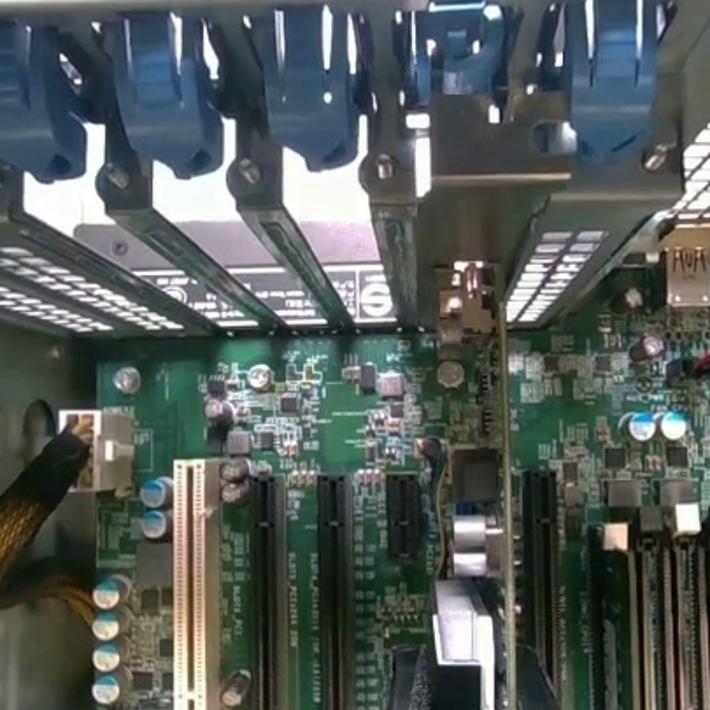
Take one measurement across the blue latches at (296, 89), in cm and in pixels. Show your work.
Physical span ≈ 1.1 cm
Opposite edges: (267, 93), (351, 83)
Apparent span = √((351 - 267)² + (93 - 83)²) = 85 px
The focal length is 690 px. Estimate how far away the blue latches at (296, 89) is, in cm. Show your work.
Depth = focal length · physical span / apparent span = 690 · 1.1 / 85 = 8.9 cm
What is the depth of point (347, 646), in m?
0.21
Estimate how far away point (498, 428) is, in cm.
19.9
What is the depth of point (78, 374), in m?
0.22
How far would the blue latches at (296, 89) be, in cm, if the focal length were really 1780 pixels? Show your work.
Depth = focal length · physical span / apparent span = 1780 · 1.1 / 85 = 23.0 cm
